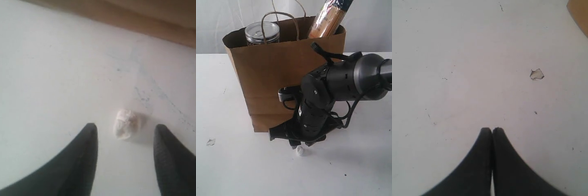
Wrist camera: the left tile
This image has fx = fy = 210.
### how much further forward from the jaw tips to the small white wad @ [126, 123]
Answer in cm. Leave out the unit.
3.2

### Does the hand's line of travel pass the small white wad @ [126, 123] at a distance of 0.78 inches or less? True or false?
True.

